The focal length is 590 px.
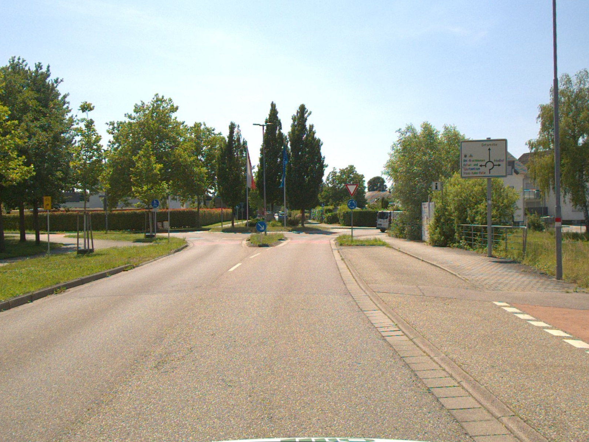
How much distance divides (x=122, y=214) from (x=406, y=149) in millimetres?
50114

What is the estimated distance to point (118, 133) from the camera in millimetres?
68305

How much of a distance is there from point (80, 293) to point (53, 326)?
13.8 ft

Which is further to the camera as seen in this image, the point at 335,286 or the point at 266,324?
the point at 335,286

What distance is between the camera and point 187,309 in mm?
9889

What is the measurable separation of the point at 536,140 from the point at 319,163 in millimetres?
19900

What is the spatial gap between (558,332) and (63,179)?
1407 inches

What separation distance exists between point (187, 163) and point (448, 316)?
57.8 meters

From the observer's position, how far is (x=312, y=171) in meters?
57.1

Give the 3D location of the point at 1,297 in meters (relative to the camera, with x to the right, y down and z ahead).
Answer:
(-5.45, 1.36, 11.07)

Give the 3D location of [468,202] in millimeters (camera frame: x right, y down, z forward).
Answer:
(7936, -811, 27026)

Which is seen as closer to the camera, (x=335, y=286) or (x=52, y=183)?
(x=335, y=286)

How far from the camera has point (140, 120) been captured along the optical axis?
67624mm

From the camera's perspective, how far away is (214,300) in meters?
11.0

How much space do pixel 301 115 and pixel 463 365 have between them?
53015 mm

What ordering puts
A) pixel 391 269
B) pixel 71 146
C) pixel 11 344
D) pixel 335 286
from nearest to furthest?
pixel 11 344, pixel 335 286, pixel 391 269, pixel 71 146

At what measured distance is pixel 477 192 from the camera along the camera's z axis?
2675 cm

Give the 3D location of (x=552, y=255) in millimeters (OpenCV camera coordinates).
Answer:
(7241, 931, 16687)

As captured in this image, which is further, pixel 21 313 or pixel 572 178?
pixel 572 178

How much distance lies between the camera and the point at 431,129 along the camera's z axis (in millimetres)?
35184

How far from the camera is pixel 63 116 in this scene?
37.2 m

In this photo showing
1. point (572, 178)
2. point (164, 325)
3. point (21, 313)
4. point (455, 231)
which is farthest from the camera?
point (572, 178)

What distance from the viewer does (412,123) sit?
119 ft
